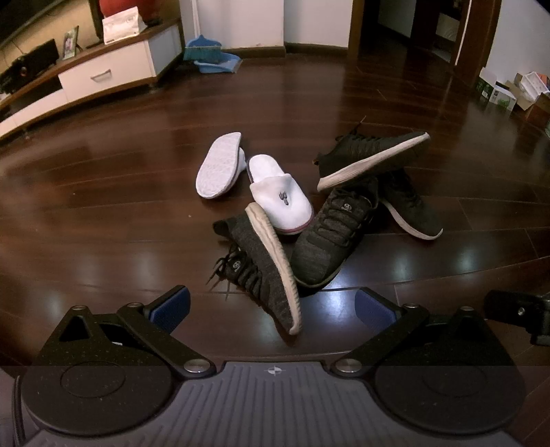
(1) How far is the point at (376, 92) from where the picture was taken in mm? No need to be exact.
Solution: roughly 995 mm
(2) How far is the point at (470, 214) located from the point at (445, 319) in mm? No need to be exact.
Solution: roughly 735 mm
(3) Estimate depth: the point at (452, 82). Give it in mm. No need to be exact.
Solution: roughly 1299 mm
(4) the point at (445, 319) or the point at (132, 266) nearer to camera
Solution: the point at (445, 319)
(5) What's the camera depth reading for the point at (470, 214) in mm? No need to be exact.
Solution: roughly 602 mm
